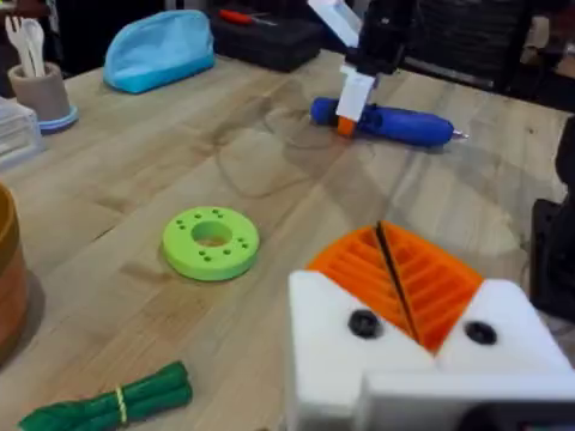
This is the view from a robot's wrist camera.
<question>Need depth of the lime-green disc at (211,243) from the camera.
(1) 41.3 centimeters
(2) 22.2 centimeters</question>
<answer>(1)</answer>
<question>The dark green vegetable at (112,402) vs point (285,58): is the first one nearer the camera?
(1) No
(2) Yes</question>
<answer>(2)</answer>
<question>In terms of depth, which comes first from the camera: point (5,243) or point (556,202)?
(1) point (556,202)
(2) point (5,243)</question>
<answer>(2)</answer>
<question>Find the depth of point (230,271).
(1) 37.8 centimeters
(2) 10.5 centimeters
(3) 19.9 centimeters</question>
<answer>(1)</answer>
